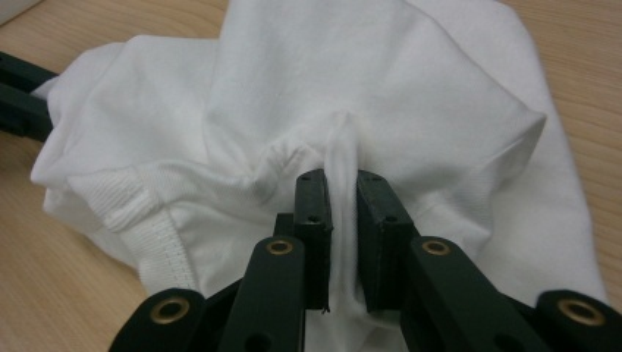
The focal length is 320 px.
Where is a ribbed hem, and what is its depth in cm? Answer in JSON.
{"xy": [138, 213], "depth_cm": 9.2}
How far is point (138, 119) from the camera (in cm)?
11.6
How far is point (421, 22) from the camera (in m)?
0.123
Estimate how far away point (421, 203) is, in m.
0.099
